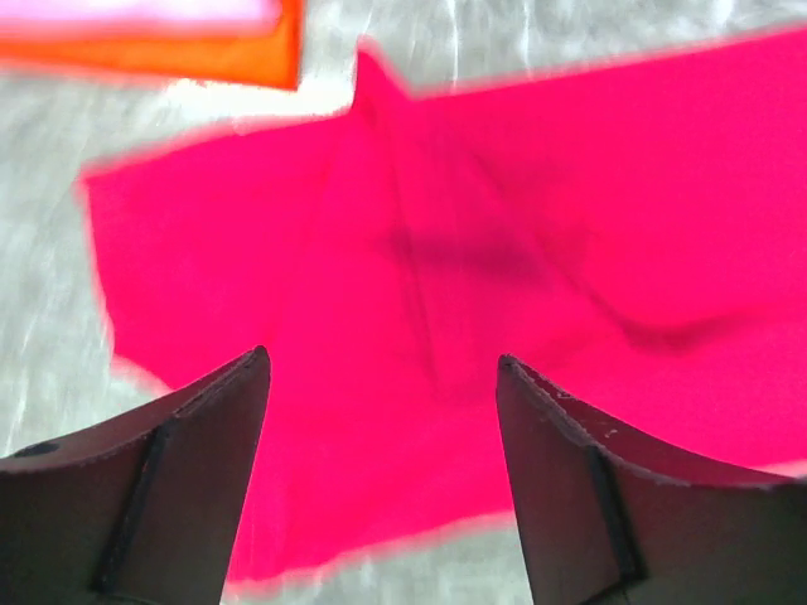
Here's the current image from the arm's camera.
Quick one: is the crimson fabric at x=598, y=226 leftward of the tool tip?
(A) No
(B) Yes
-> (A) No
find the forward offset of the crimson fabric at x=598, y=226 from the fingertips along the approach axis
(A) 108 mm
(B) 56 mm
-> (A) 108 mm
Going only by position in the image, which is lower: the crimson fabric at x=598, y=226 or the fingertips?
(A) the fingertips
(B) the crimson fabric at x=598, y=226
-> (A) the fingertips
